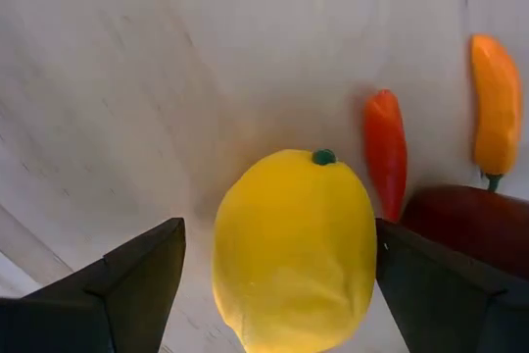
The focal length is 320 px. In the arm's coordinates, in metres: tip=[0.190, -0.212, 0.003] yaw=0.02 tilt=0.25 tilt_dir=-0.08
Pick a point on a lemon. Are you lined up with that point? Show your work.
Lemon: at (293, 249)
Where the gripper would land: (280, 234)
Gap right in the image ≈ -0.003 m
Gap up in the image ≈ 0.008 m (measured in the arm's xy plane; from this camera angle, the point appears below the landing spot)
Image right, in the arm's axes = (cos(yaw), sin(yaw)) = (cos(0.02), sin(0.02)) = (1.000, 0.020)
Image up, in the arm's axes = (-sin(yaw), cos(yaw)) = (-0.020, 1.000)
Move = gap right × image right + gap up × image up = -0.003 × (1.000, 0.020) + 0.008 × (-0.020, 1.000) = (-0.003, 0.008) m
Target = tip + move = (0.190, -0.212) + (-0.003, 0.008) = (0.187, -0.204) m
Length of the move = √((-0.003)² + 0.008²) = 0.009 m
Lined up (within 0.02 m)? 0.009 < 0.02, so yes
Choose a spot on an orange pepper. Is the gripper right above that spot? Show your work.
Orange pepper: at (495, 103)
Where the gripper would land: (280, 234)
Gap right in the image ≈ 0.093 m
Gap up in the image ≈ 0.039 m
Image right, in the arm's axes = (cos(yaw), sin(yaw)) = (cos(0.02), sin(0.02)) = (1.000, 0.020)
Image up, in the arm's axes = (-sin(yaw), cos(yaw)) = (-0.020, 1.000)
Move = gap right × image right + gap up × image up = 0.093 × (1.000, 0.020) + 0.039 × (-0.020, 1.000) = (0.092, 0.041) m
Target = tip + move = (0.190, -0.212) + (0.092, 0.041) = (0.282, -0.171) m
Length of the move = √(0.092² + 0.041²) = 0.101 m
Lined up (within 0.02 m)? 0.101 ≥ 0.02, so no
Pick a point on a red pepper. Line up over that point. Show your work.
Red pepper: at (385, 152)
Where the gripper would land: (280, 234)
Gap right in the image ≈ 0.045 m
Gap up in the image ≈ 0.022 m
Image right, in the arm's axes = (cos(yaw), sin(yaw)) = (cos(0.02), sin(0.02)) = (1.000, 0.020)
Image up, in the arm's axes = (-sin(yaw), cos(yaw)) = (-0.020, 1.000)
Move = gap right × image right + gap up × image up = 0.045 × (1.000, 0.020) + 0.022 × (-0.020, 1.000) = (0.045, 0.023) m
Target = tip + move = (0.190, -0.212) + (0.045, 0.023) = (0.235, -0.189) m
Length of the move = √(0.045² + 0.023²) = 0.051 m
Lined up before the move (within 0.02 m)? 0.051 ≥ 0.02, so no
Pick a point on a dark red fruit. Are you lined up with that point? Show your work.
Dark red fruit: at (489, 230)
Where the gripper would land: (280, 234)
Gap right in the image ≈ 0.067 m
Gap up in the image ≈ 0.003 m
Image right, in the arm's axes = (cos(yaw), sin(yaw)) = (cos(0.02), sin(0.02)) = (1.000, 0.020)
Image up, in the arm's axes = (-sin(yaw), cos(yaw)) = (-0.020, 1.000)
Move = gap right × image right + gap up × image up = 0.067 × (1.000, 0.020) + 0.003 × (-0.020, 1.000) = (0.067, 0.004) m
Target = tip + move = (0.190, -0.212) + (0.067, 0.004) = (0.257, -0.208) m
Length of the move = √(0.067² + 0.004²) = 0.067 m
Lined up (within 0.02 m)? 0.067 ≥ 0.02, so no
